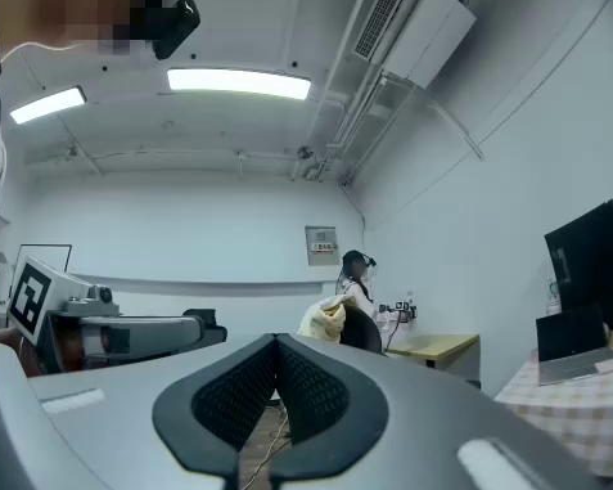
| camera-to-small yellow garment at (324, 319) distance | 0.52 metres |
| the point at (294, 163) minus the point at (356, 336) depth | 2.22 metres |
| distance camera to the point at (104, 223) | 1.88 metres |
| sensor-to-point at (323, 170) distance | 2.86 metres |
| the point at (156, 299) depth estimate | 1.93 metres |
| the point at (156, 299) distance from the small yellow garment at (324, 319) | 2.41 metres |
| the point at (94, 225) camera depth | 1.81 metres |
